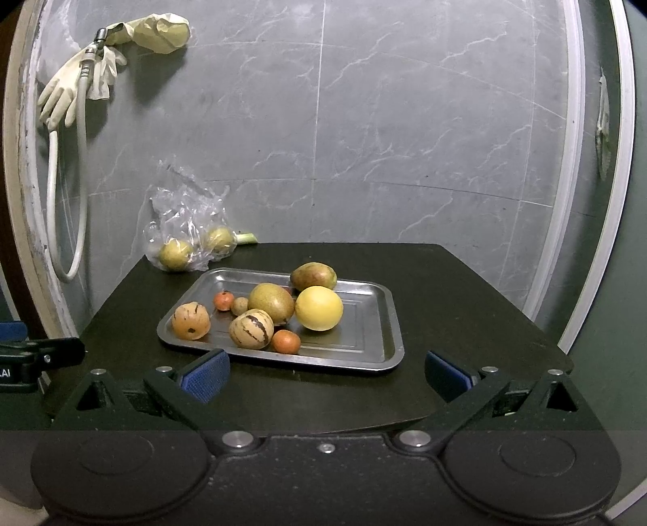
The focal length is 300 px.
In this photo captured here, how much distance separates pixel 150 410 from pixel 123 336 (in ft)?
1.10

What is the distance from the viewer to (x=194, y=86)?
18.66 inches

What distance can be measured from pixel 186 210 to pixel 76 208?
1.114ft

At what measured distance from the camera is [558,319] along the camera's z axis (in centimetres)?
96.4

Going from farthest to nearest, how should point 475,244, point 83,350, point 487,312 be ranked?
point 475,244 → point 487,312 → point 83,350

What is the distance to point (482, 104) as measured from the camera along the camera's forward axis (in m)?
0.58

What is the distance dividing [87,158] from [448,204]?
2.816 feet

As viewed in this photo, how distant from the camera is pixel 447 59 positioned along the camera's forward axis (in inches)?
20.46

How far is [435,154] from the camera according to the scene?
2.046 feet

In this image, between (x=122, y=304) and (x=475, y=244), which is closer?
(x=122, y=304)

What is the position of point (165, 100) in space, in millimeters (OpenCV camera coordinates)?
(-330, -364, 472)

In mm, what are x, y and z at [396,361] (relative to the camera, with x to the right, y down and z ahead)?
(74, 89, 316)

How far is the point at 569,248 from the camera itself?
0.81m

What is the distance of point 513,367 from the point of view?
323 millimetres

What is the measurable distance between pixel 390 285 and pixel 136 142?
58.8 cm

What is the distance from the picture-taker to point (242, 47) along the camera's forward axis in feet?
1.50

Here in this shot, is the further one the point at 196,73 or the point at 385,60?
the point at 385,60
